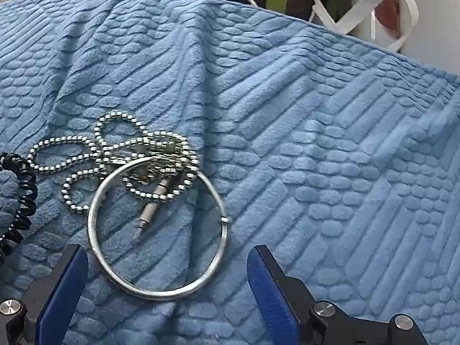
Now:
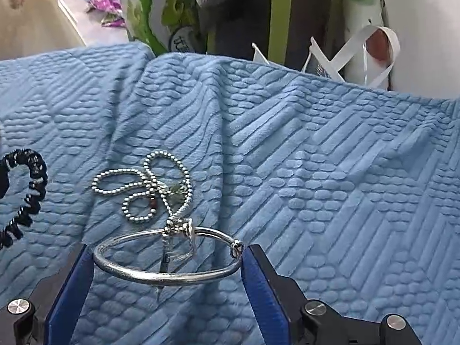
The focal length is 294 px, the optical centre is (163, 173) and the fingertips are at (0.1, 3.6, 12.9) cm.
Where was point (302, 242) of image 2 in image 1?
[312, 249]
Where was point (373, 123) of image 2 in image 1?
[398, 94]
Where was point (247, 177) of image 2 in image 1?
[239, 153]
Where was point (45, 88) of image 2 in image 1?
out of view
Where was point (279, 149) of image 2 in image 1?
[283, 115]
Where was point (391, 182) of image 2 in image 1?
[421, 172]
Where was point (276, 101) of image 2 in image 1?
[279, 54]
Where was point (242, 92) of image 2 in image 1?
[235, 40]
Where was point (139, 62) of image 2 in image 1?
[105, 4]
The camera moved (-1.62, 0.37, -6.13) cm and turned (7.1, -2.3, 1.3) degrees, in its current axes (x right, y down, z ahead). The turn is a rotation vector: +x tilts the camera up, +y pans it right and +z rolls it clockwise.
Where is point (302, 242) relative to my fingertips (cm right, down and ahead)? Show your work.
In image 1: (312, 249)
Lens distortion: noticeable, but triangulation still works here
With the camera's turn undone = (312, 249) rotated by (-7.1, 2.3, -1.3) degrees = (336, 288)
Parallax in y = 288 - 242 = 46 px
Pixels from centre = 288 - 173 = 115 px
Depth = (focal length · move down - pixels from centre · move ahead) / parallax = (294 · 0.37 - 115 · (-6.13)) / 46 = (108.78 - (-704.95)) / 46 = 813.73 / 46 = 17.7 cm
Right of the camera ≈ 9.3 cm
Down from the camera ≈ 4.6 cm
Offset = (right, down, depth) - fingertips = (9.3, 4.6, 17.7) - (0.1, 3.6, 12.9) = (9.2, 1.0, 4.8) cm
Between the fingers? no
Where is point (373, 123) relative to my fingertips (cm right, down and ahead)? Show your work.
In image 1: (398, 94)
Lens distortion: too large to triangulate
Depth ≈ 21.9 cm
Right of the camera ≈ 19.5 cm
Down from the camera ≈ -4.6 cm
Offset = (right, down, depth) - fingertips = (19.5, -4.6, 21.9) - (0.1, 3.6, 12.9) = (19.4, -8.2, 9.0) cm
Between the fingers? no
